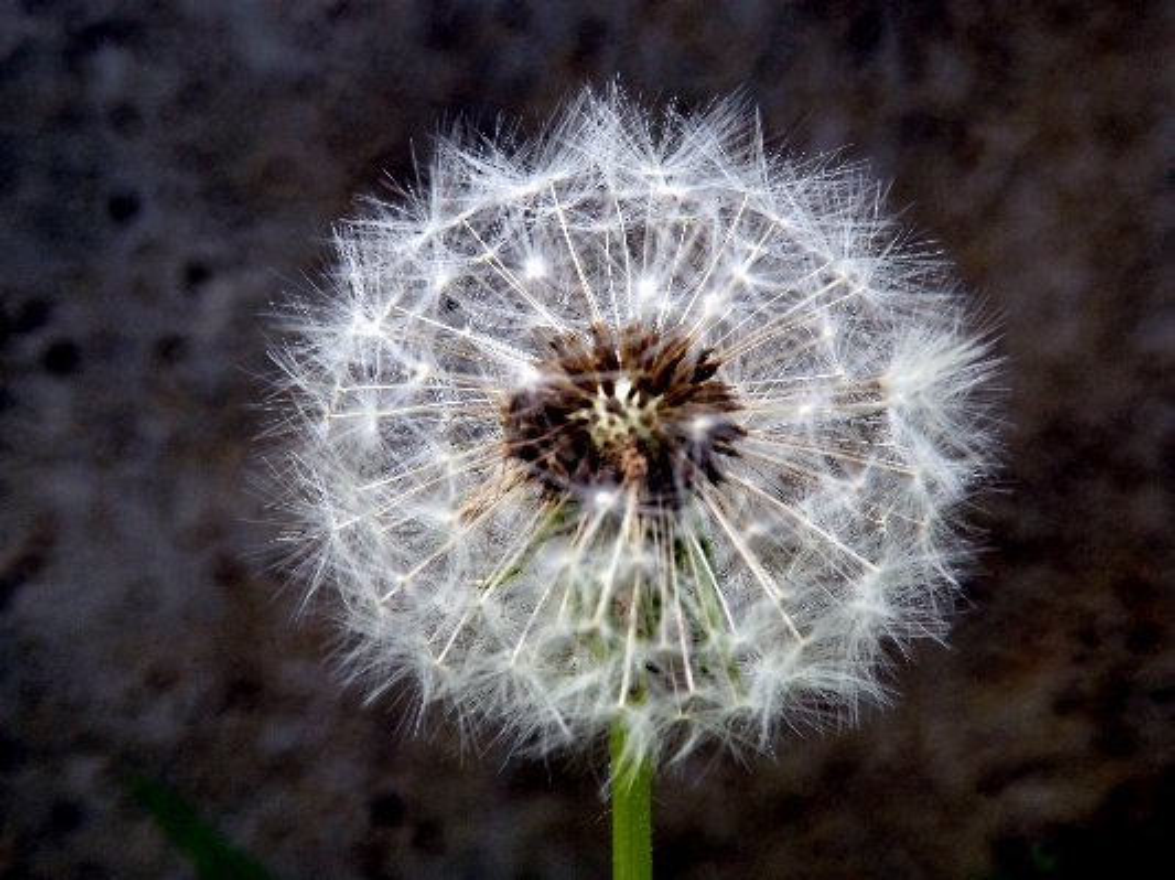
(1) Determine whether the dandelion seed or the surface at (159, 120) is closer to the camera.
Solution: the dandelion seed
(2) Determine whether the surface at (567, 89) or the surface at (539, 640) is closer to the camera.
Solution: the surface at (539, 640)
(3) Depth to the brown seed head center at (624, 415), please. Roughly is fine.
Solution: approximately 0.10 m
